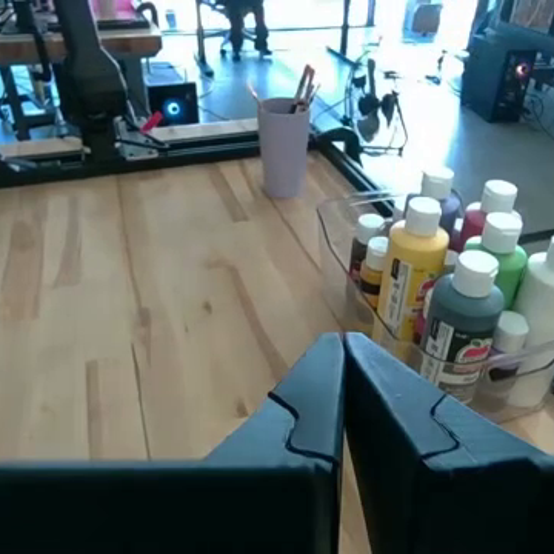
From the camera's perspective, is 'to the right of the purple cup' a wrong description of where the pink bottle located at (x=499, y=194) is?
no

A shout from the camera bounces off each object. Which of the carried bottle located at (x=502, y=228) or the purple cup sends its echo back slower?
the purple cup

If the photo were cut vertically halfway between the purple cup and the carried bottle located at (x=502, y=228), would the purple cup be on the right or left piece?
left

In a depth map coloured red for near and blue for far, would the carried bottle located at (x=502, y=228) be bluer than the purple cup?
no

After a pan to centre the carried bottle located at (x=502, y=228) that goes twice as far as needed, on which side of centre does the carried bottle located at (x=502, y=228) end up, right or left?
left

